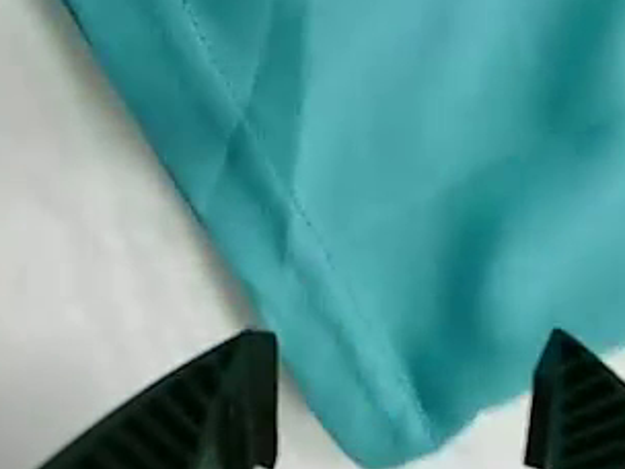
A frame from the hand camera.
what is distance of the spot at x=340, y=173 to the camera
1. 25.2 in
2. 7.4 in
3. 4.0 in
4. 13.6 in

2

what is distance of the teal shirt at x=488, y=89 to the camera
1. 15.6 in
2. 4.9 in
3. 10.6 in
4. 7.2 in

4

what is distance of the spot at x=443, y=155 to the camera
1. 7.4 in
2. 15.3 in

1

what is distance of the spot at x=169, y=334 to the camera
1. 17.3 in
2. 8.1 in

2

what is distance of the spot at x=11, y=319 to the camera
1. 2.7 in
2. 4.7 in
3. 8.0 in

3

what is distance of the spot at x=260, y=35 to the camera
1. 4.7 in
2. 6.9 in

2

